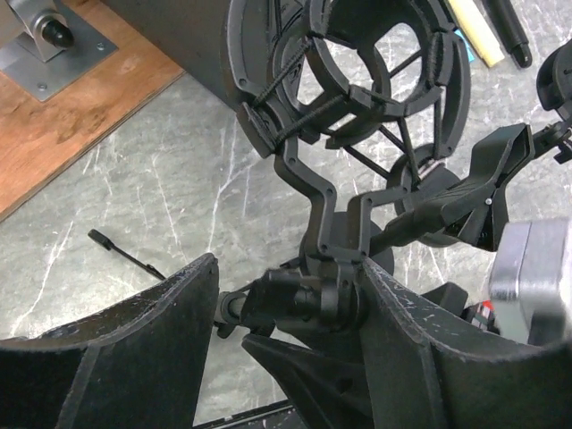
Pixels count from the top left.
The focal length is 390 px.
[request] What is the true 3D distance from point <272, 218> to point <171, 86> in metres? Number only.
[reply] 0.190
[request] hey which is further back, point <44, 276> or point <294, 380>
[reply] point <44, 276>
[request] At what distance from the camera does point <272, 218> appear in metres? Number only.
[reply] 0.423
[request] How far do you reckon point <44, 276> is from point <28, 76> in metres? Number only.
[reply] 0.197
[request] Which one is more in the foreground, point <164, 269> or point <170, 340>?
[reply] point <170, 340>
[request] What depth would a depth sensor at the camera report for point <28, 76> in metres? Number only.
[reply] 0.385
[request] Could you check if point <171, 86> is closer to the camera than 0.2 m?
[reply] Nope
